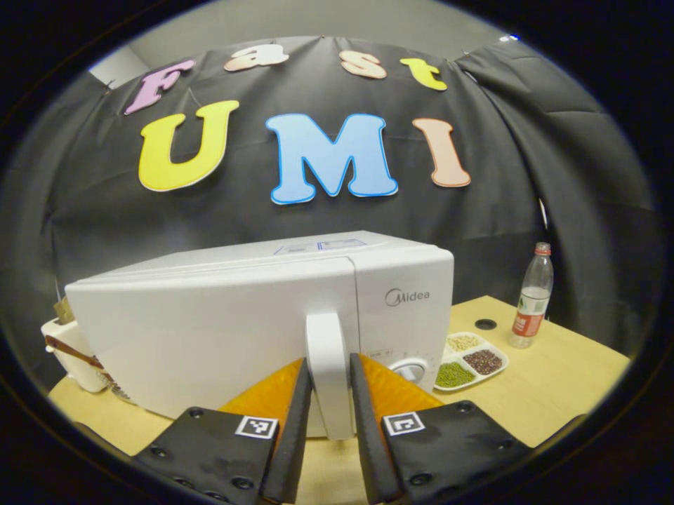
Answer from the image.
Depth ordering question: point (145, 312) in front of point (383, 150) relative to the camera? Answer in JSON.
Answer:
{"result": true}
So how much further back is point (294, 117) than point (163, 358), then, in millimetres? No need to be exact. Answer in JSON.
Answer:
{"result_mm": 409}
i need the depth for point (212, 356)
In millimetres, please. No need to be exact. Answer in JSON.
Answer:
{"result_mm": 137}
